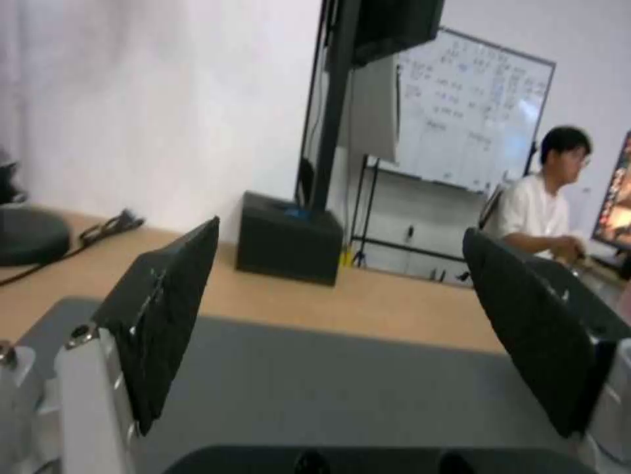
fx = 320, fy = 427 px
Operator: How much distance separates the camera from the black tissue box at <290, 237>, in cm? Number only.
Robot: 61.7
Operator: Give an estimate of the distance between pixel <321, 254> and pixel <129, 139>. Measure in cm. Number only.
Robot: 42.8
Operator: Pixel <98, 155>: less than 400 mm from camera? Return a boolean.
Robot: false
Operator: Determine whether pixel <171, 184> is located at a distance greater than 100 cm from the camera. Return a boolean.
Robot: false
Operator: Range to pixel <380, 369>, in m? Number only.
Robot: 0.452
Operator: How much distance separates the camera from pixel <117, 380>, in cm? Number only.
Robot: 7.3
